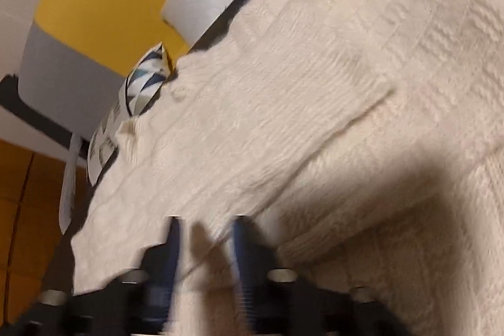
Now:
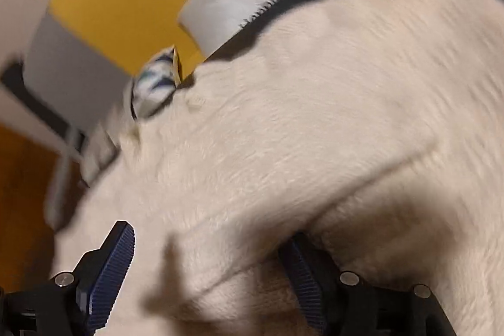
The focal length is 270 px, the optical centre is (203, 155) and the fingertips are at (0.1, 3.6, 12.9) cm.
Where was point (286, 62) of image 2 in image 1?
[253, 41]
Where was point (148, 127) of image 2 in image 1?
[141, 121]
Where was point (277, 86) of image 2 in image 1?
[246, 63]
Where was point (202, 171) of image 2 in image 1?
[190, 151]
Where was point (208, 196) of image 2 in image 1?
[197, 171]
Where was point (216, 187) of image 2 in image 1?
[203, 162]
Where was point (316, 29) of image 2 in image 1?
[276, 8]
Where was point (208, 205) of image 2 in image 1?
[198, 180]
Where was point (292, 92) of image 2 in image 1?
[260, 65]
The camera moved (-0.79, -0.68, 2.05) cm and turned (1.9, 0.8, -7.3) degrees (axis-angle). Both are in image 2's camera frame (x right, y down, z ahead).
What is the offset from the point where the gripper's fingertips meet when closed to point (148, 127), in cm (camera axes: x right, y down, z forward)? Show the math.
In image 1: (141, 121)
Lens distortion: small
Corrected for the turn = (141, 121) rotated by (-1.9, -0.8, 7.3) degrees = (142, 122)
Shift in x = 142 − 148 = -6 px, too small to triangulate
Depth by eye ≈ 25.4 cm
Right of the camera = (x − centre x) × depth ÷ focal length = (148 − 203) × 25.4 ÷ 270 = -5.2 cm
Down from the camera = (y − centre y) × depth ÷ focal length = (127 − 155) × 25.4 ÷ 270 = -2.6 cm
Offset = (right, down, depth) − fingertips = (-5.2, -2.6, 25.4) − (0.1, 3.6, 12.9) = (-5.3, -6.2, 12.5) cm
Is that point where the fingertips would close? no
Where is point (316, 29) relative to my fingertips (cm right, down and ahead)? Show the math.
In image 1: (276, 8)
Lens distortion: large, but it mostly cancels out here
Corrected for the turn = (276, 8) rotated by (-1.9, -0.8, 7.3) degrees = (288, 30)
Shift in x = 288 − 316 = -28 px
Pixels from centre = 288 − 203 = 85 px
Depth = (focal length × move right − pixels from centre × move ahead) ÷ shift = (270 × (-0.79) − 85 × 2.05) ÷ (-28) = (-213.3 − 174.25) ÷ (-28) = -387.55 ÷ (-28) = 13.8 cm
Right of the camera ≈ 6.7 cm
Down from the camera ≈ -7.5 cm
Offset = (right, down, depth) − fingertips = (6.7, -7.5, 13.8) − (0.1, 3.6, 12.9) = (6.6, -11.1, 0.9) cm
Is that point where the fingertips would close? no
